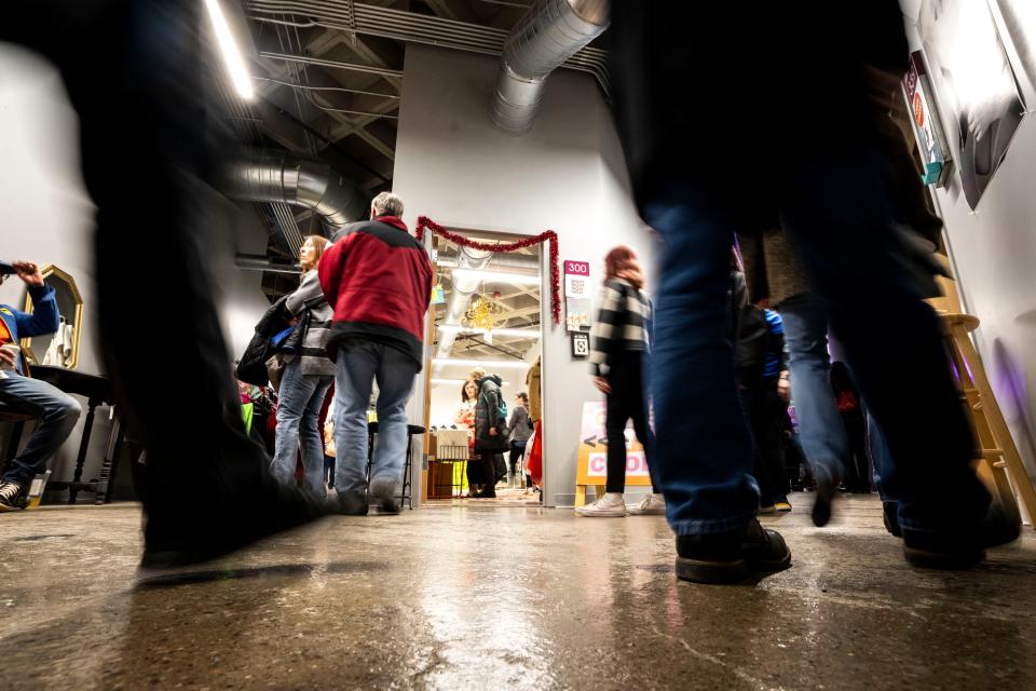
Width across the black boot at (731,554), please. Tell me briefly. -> In reality, the black boot at (731,554) is 11cm wide.
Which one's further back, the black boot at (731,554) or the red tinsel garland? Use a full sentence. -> Between the red tinsel garland and the black boot at (731,554), the one that lies farther from the camera is the red tinsel garland.
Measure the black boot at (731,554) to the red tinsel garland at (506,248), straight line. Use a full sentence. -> Measured in 3D, the distance from the black boot at (731,554) to the red tinsel garland at (506,248) is 363cm.
